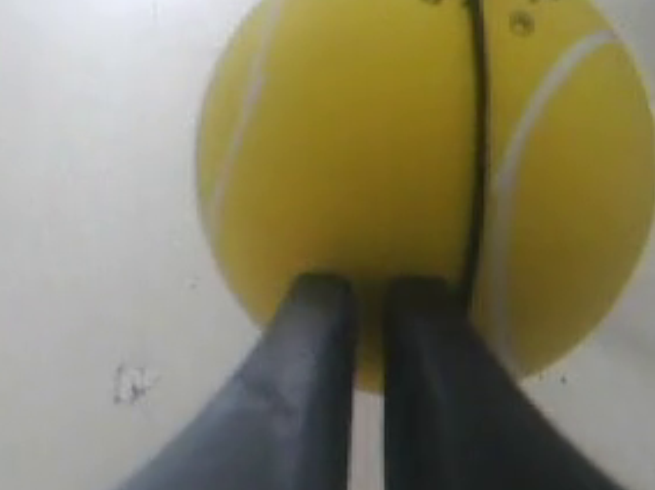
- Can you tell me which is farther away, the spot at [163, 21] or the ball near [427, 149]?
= spot at [163, 21]
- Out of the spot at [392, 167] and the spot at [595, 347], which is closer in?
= spot at [392, 167]
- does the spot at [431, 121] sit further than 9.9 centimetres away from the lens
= Yep
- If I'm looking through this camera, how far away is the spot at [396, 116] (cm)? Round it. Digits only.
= 13
